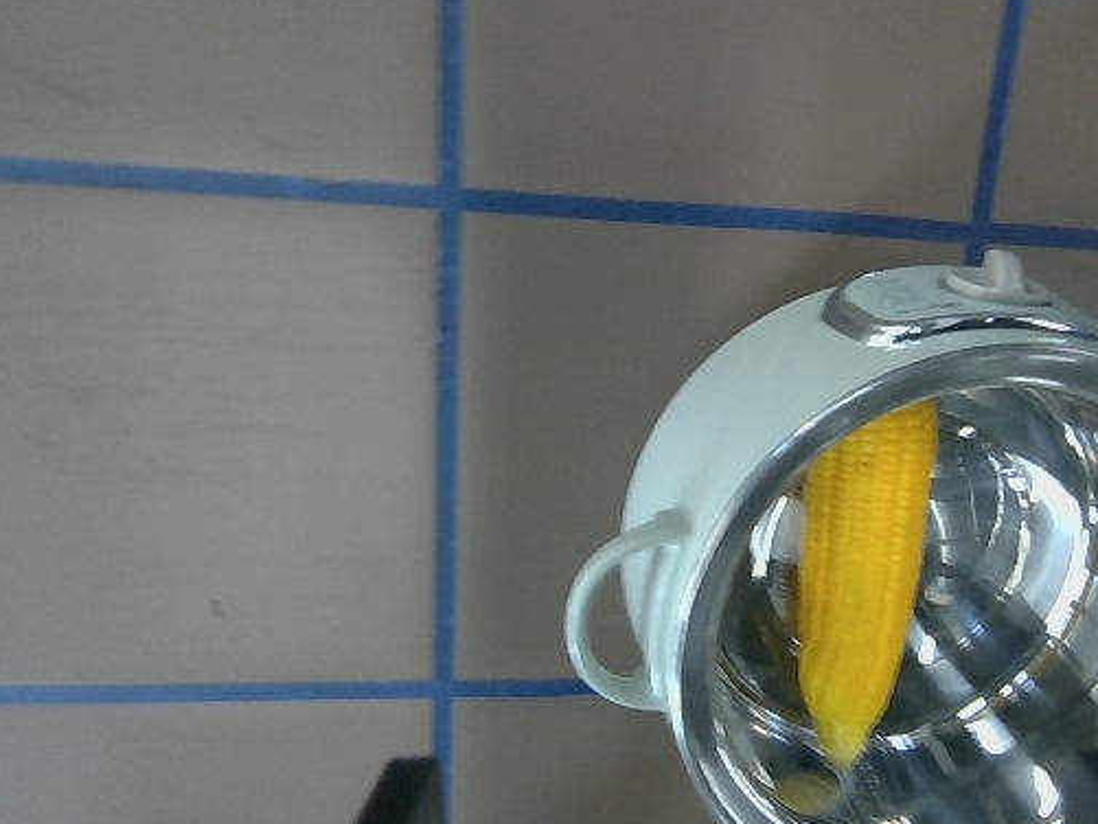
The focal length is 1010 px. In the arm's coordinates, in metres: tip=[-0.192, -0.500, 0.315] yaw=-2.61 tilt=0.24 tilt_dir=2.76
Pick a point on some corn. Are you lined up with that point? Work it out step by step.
Corn: at (866, 487)
Spot straight below the gripper: (586, 339)
Error right in the picture ≈ 0.101 m
Error up in the picture ≈ -0.043 m
Picture right, in the arm's axes = (cos(yaw), sin(yaw)) = (cos(-2.61), sin(-2.61)) = (-0.862, -0.507)
Picture up, in the arm's axes = (-sin(yaw), cos(yaw)) = (0.507, -0.862)
Move = error right × picture right + error up × picture up = 0.101 × (-0.862, -0.507) + (-0.043) × (0.507, -0.862) = (-0.109, -0.014) m
New position = tip + move = (-0.192, -0.500) + (-0.109, -0.014) = (-0.301, -0.514) m
Distance to move = √((-0.109)² + (-0.014)²) = 0.110 m
Lined up (within 0.02 m)? 0.110 ≥ 0.02, so no
